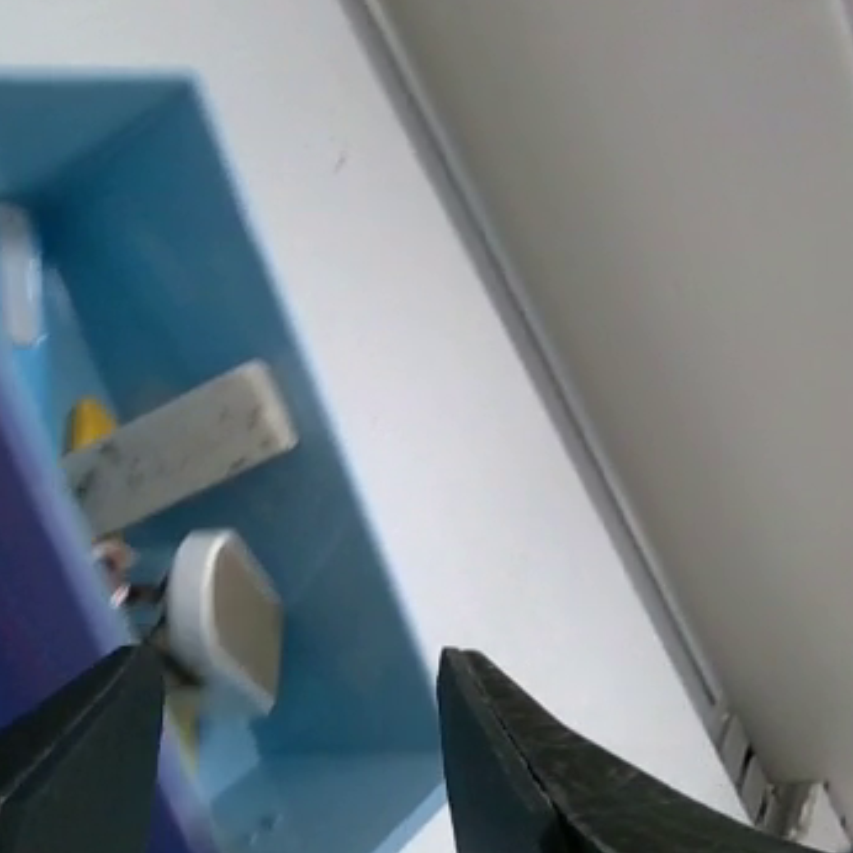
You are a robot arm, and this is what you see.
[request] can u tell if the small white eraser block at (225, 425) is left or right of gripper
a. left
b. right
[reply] a
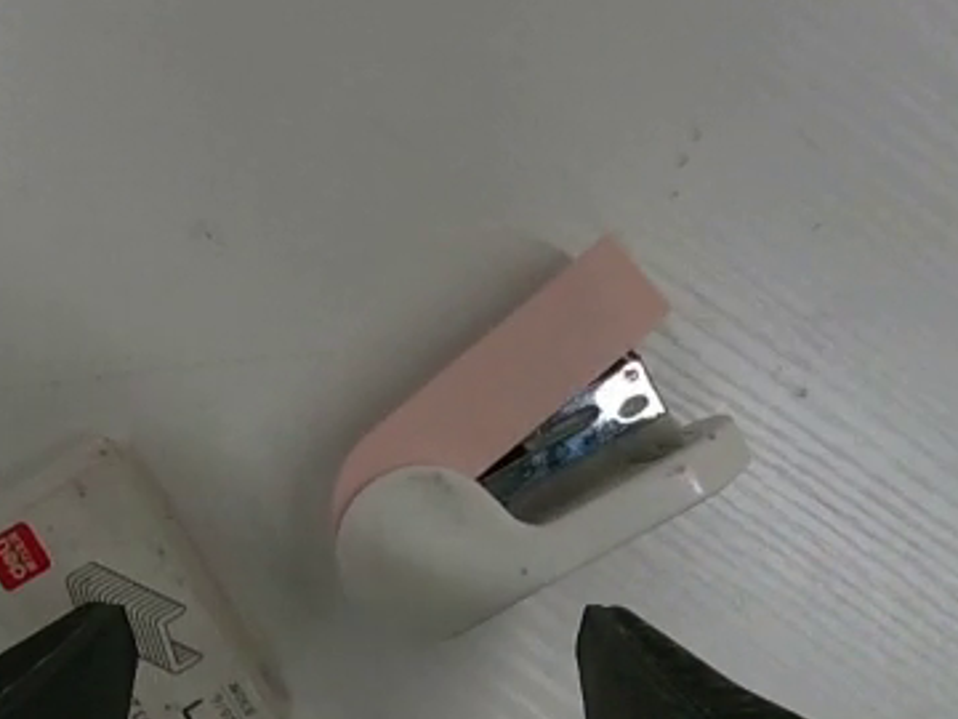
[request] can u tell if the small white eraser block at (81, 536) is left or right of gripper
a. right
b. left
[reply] b
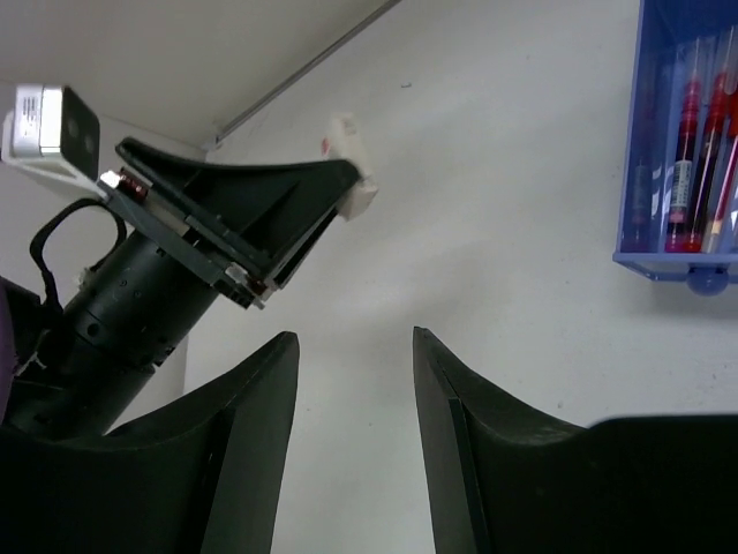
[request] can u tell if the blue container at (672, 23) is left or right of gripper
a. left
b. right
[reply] b
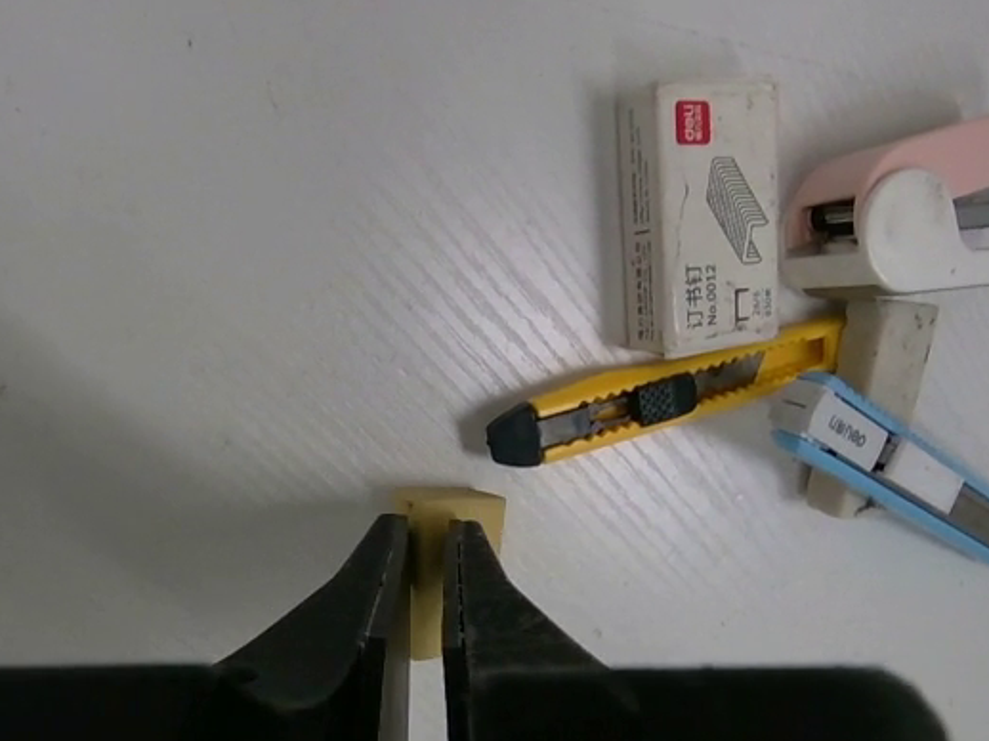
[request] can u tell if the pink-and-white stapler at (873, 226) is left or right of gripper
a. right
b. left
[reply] a
